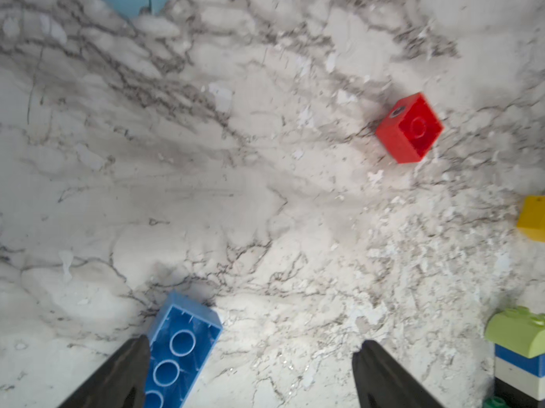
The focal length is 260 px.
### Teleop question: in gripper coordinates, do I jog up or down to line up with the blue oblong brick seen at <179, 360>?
Down.

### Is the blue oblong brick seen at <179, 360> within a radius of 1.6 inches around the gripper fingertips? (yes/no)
No.

